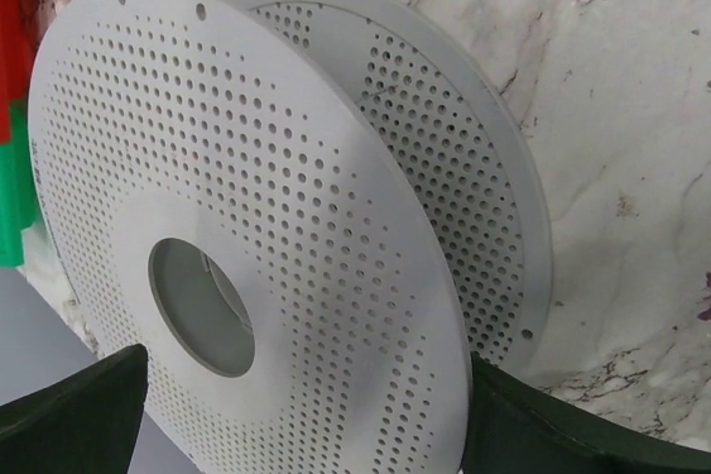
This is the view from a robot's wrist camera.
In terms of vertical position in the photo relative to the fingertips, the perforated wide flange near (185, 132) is further up.
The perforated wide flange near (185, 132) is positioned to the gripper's left.
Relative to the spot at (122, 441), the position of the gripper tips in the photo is higher.
